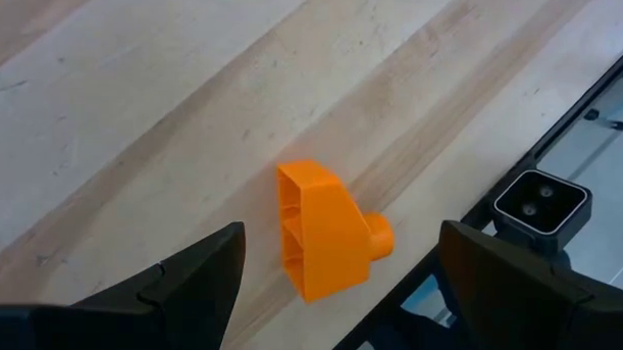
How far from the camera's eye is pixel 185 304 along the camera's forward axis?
67mm

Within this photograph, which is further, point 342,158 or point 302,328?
point 302,328

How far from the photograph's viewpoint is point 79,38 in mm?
114

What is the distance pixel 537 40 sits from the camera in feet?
0.704

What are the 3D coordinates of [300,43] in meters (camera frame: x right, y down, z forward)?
(-0.005, -0.059, 0.148)

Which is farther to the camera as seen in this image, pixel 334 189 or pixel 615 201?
pixel 615 201

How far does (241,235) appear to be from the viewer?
0.100 metres

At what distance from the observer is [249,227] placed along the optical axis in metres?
0.167

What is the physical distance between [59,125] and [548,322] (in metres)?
0.156

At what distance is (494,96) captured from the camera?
0.215 m

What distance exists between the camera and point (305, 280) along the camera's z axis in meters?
0.155

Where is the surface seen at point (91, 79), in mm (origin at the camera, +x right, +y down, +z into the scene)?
(-79, -35, 119)

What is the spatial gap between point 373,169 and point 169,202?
0.358 ft

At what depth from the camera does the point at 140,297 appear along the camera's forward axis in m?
0.060

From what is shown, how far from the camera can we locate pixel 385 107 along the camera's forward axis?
0.590 feet

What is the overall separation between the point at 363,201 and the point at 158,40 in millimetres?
132

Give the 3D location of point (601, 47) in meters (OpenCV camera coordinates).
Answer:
(0.222, -0.098, 0.249)

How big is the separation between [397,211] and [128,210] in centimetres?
15.0

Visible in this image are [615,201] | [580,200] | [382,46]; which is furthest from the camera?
[615,201]

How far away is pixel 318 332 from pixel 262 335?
0.040m

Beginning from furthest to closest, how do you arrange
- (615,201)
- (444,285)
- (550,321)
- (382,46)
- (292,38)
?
(615,201), (444,285), (382,46), (292,38), (550,321)

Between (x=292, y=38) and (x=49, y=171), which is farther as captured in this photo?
(x=292, y=38)

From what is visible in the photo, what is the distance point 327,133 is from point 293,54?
4.2 cm
